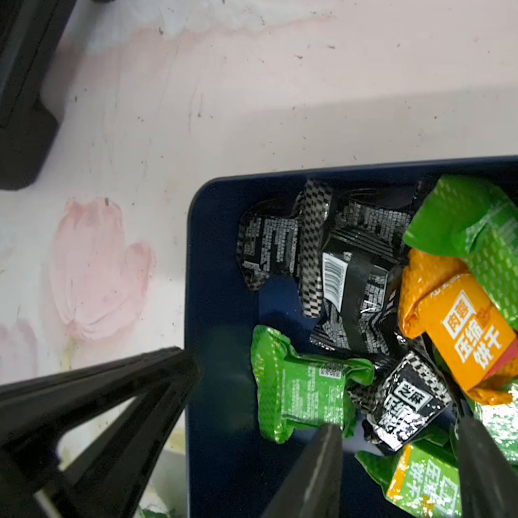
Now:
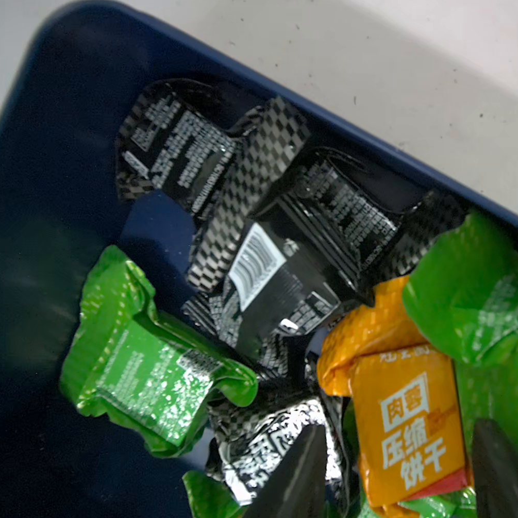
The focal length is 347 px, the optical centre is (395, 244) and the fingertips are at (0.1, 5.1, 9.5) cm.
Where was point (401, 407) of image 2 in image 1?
[457, 319]
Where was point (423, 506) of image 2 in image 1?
[513, 389]
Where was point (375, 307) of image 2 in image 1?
[413, 266]
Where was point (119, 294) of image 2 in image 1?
[271, 352]
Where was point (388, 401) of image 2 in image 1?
[447, 319]
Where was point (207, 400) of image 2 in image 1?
[347, 388]
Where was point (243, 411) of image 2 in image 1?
[371, 388]
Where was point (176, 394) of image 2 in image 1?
[326, 395]
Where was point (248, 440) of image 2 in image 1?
[382, 404]
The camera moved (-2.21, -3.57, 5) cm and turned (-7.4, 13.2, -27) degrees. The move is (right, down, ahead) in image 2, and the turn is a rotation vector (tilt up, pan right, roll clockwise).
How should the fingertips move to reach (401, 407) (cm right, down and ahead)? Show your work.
In image 1: (457, 319)
Lens distortion: small
With the camera's turn undone = (457, 319) rotated by (7.4, -13.2, 27) degrees = (349, 275)
Parallax in y = 275 - 407 = -132 px
Pixels from centre = 275 - 244 = 31 px
Depth = (focal length * move down - pixels from centre * move ahead) / parallax = (347 * (-3.57) - 31 * 5) / (-132) = (-1238.79 - 155) / (-132) = -1393.79 / (-132) = 10.6 cm
Right of the camera ≈ 0.2 cm
Down from the camera ≈ 4.7 cm
Offset = (right, down, depth) - fingertips = (0.2, 4.7, 10.6) - (0.1, 5.1, 9.5) = (0.1, -0.4, 1.1) cm
If I closed now, would that point be between the fingertips? maybe
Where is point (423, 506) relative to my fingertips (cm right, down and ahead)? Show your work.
In image 1: (513, 389)
Lens distortion: small
With the camera's turn undone = (513, 389) rotated by (7.4, -13.2, 27) degrees = (366, 354)
Parallax in y = 354 - 506 = -152 px
Pixels from centre = 354 - 244 = 110 px
Depth = (focal length * move down - pixels from centre * move ahead) / parallax = (347 * (-3.57) - 110 * 5) / (-152) = (-1238.79 - 550) / (-152) = -1788.79 / (-152) = 11.8 cm
Right of the camera ≈ 1.0 cm
Down from the camera ≈ 8.3 cm
Offset = (right, down, depth) - fingertips = (1.0, 8.3, 11.8) - (0.1, 5.1, 9.5) = (0.9, 3.2, 2.3) cm
If I closed now, would that point be between the fingertips? no
